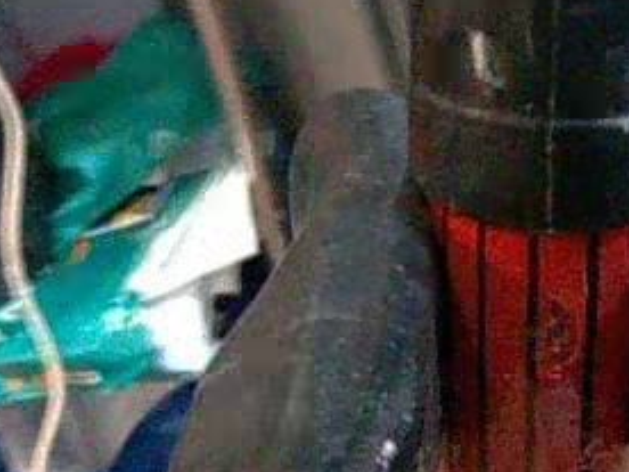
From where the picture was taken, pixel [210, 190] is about 82.4 cm away.
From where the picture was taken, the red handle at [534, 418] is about 7.8 cm away.
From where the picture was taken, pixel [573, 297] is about 6.9 cm away.
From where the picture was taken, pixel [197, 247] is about 76.0 cm away.
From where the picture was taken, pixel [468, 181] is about 6.8 cm away.
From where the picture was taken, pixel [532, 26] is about 6.0 cm away.
